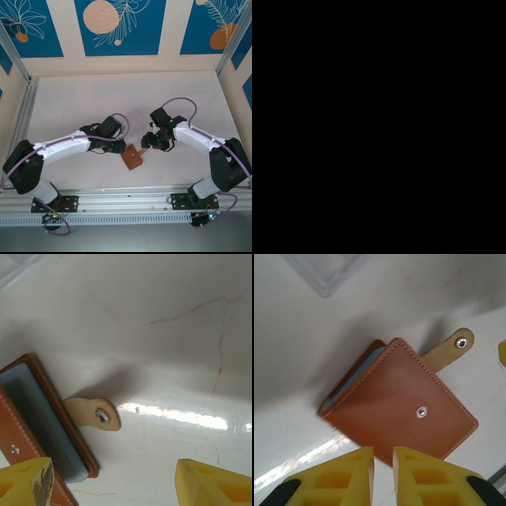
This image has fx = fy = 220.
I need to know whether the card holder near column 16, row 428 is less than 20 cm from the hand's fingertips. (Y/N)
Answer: Y.
